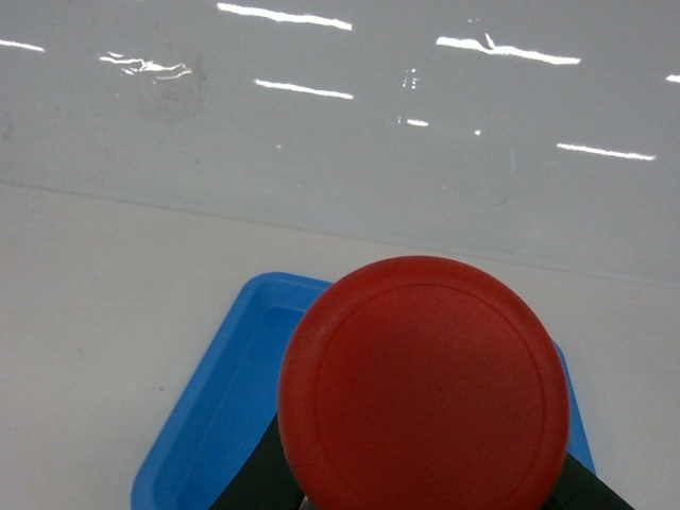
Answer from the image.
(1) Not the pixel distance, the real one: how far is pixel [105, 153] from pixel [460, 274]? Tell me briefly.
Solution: Around 24.8 inches, point to point.
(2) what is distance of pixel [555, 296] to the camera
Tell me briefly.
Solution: Maybe 21.0 inches.
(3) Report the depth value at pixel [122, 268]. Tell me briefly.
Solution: Approximately 18.9 inches.
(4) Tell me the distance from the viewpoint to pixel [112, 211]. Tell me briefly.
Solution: Estimated at 22.2 inches.
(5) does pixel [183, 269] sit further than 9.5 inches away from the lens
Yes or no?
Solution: yes
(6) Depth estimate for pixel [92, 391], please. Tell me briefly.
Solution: It's about 14.1 inches away.
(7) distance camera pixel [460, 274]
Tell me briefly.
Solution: It's 2.6 inches away.
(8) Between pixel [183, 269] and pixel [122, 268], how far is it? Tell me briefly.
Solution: Close to 2.6 inches.
